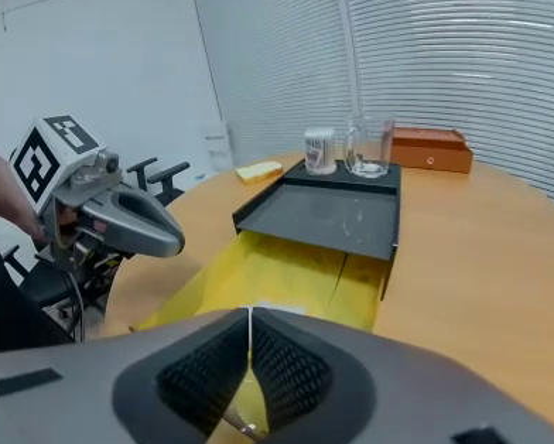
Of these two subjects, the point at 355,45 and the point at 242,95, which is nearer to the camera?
the point at 355,45

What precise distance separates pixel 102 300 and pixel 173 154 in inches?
48.10

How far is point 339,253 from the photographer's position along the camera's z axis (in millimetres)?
299

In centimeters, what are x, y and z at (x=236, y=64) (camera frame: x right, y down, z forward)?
(-24.7, -103.3, 117.6)

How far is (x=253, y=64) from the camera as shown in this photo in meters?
1.09

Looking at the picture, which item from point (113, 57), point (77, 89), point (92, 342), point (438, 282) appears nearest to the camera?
point (92, 342)

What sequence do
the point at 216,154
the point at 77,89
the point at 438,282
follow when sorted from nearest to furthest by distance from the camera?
1. the point at 438,282
2. the point at 77,89
3. the point at 216,154

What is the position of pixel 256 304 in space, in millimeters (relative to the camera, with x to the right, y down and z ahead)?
(-23, 99, 248)

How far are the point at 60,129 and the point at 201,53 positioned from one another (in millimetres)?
1771

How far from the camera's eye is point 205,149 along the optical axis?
5.835 feet

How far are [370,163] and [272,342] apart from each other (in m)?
0.32

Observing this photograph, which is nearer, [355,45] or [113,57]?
[355,45]

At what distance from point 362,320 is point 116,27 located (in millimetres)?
2059

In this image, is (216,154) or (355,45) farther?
(216,154)

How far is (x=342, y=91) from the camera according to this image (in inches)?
34.08

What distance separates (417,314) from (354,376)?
21.4 centimetres

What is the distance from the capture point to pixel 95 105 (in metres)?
1.05

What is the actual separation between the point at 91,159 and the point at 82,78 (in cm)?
161.8

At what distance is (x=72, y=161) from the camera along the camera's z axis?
132 mm

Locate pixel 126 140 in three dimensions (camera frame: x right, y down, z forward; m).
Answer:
(-1.109, -0.594, 1.290)

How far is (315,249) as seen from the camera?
0.31 meters

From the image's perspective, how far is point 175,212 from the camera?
0.51m

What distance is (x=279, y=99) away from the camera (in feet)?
3.69
